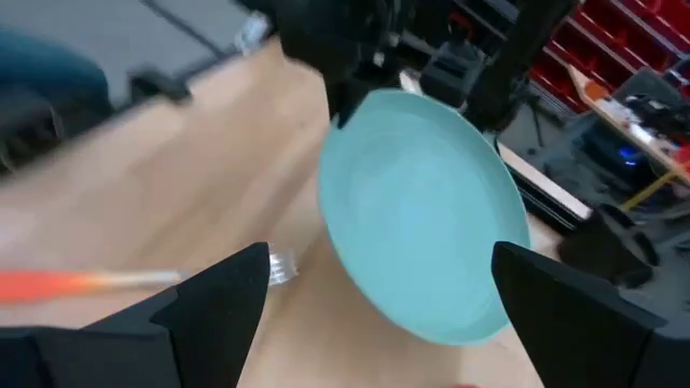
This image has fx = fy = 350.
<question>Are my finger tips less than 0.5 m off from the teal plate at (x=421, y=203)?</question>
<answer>Yes.</answer>
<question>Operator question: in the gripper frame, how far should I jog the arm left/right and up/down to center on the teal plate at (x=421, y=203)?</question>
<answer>0.063 m right and 0.074 m down.</answer>
